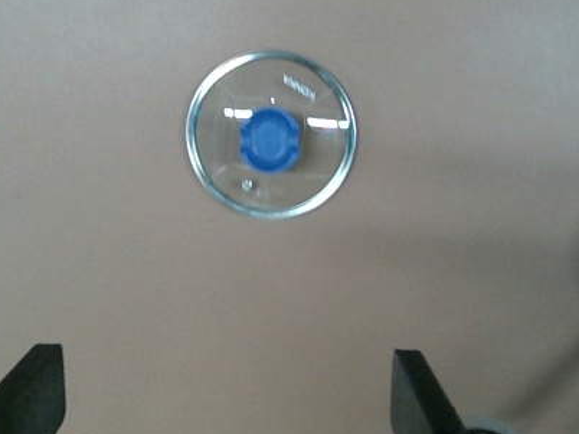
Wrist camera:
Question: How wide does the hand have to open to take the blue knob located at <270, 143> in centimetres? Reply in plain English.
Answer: Around 5.1 cm across.

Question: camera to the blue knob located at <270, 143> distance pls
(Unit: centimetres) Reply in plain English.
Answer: Approximately 49.3 cm.

